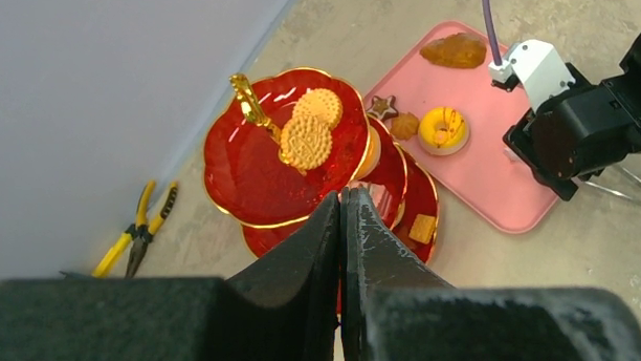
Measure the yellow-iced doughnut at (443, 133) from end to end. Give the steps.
Actual size ~ 6.8 cm
Opposite edges: (418, 131), (469, 131)
Size in the image = 469 - 418 = 51 px
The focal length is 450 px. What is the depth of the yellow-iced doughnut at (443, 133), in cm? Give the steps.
Depth = focal length * actual size / size in the image = 450 * 6.8 / 51 = 60.0 cm
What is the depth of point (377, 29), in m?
0.764
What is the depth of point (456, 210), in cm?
58.0
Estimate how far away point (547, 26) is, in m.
0.675
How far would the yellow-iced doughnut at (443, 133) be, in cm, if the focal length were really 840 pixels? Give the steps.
Depth = focal length * actual size / size in the image = 840 * 6.8 / 51 = 112.0 cm
